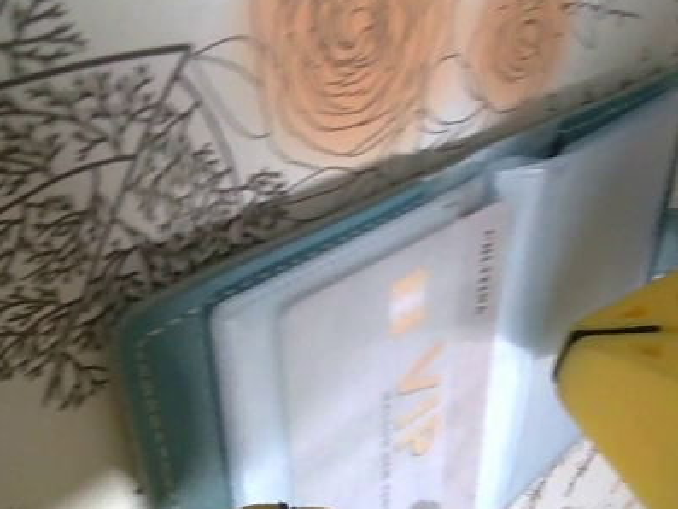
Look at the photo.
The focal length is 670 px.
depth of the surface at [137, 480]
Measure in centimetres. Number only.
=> 9.6
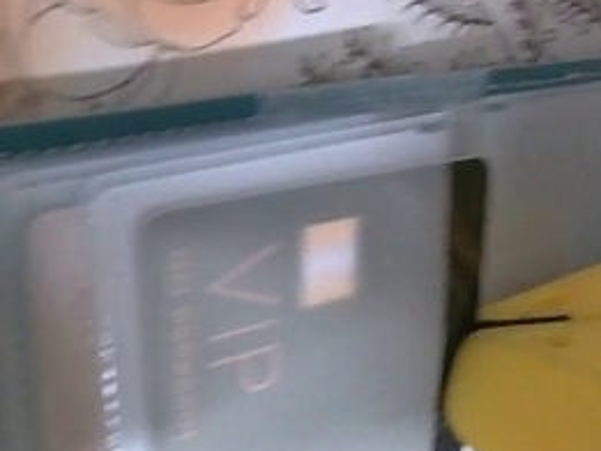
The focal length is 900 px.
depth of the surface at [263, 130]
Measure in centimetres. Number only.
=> 11.4
